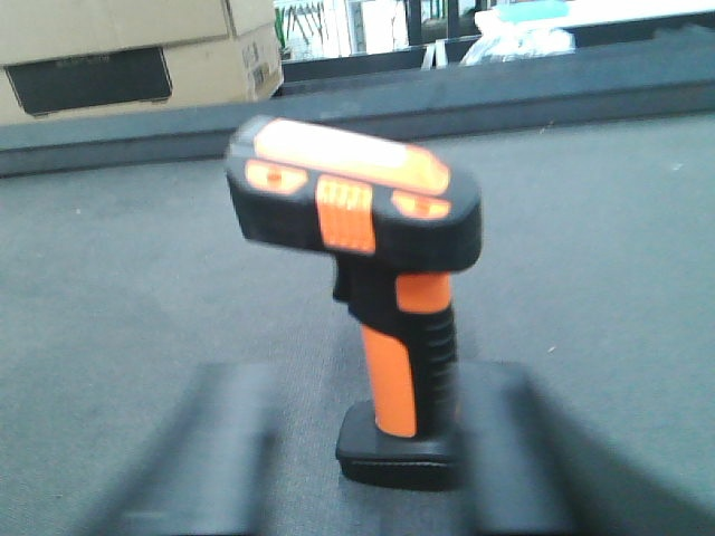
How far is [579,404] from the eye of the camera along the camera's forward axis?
1.085 ft

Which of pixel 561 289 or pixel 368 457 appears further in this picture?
pixel 561 289

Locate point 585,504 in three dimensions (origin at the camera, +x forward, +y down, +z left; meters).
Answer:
(0.074, 0.033, -0.030)

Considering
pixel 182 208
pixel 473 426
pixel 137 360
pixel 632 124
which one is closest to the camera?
pixel 473 426

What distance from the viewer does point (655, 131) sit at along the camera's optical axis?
0.702 m

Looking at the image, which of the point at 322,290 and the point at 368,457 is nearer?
the point at 368,457

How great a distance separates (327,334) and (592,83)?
1.773ft

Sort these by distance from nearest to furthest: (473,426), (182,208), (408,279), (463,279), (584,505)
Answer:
(584,505)
(473,426)
(408,279)
(463,279)
(182,208)

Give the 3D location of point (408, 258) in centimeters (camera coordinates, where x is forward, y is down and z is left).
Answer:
(21.8, 0.2, -2.0)

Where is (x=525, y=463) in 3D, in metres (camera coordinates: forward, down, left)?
(0.084, 0.032, -0.025)

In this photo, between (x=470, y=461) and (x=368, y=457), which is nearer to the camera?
(x=470, y=461)

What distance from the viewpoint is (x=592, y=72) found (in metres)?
0.731

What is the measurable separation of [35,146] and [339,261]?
814mm

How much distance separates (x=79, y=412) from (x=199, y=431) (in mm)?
349

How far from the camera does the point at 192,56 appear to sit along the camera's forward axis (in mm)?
822

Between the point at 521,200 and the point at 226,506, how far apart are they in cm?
54.9

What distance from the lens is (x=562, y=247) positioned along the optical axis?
0.489 m

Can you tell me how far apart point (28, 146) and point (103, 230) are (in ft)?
1.093

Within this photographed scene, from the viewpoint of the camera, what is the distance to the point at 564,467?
0.268ft

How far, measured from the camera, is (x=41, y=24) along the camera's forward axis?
801 mm

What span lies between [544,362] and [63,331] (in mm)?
391

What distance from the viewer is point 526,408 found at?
10.1 centimetres

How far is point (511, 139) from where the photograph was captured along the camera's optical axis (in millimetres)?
746
